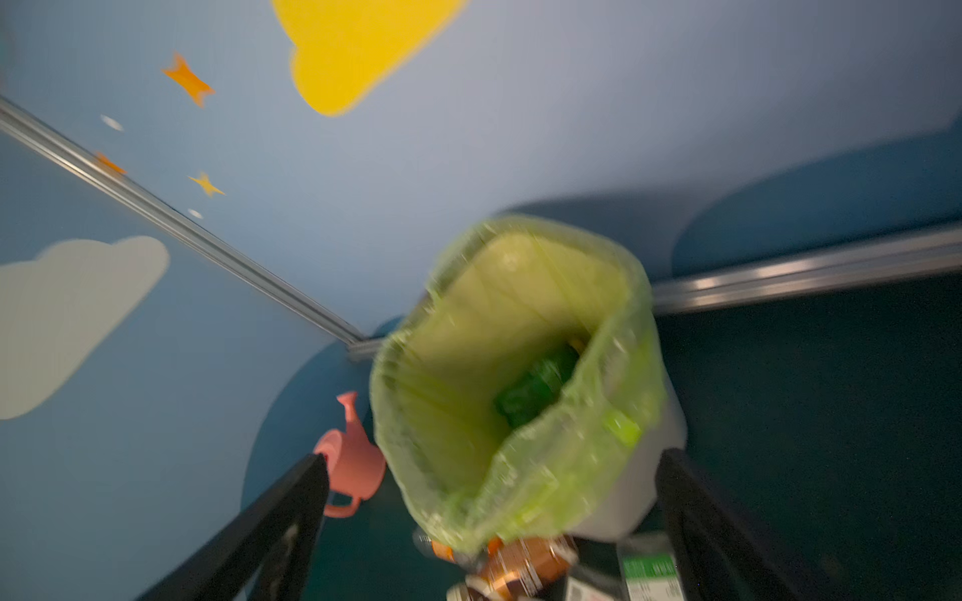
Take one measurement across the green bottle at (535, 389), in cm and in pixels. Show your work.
True size ≈ 13.7 cm
Edge pixels: (505, 416), (578, 352)
Apparent size = √((578 - 505)² + (416 - 352)²) = 97 px
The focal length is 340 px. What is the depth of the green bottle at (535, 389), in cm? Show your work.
Depth = focal length · true size / apparent size = 340 · 13.7 / 97 = 48.0 cm
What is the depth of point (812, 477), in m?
0.352
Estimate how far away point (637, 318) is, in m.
0.234
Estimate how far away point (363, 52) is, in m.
0.342
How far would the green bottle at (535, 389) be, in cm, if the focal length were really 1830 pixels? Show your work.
Depth = focal length · true size / apparent size = 1830 · 13.7 / 97 = 258.5 cm
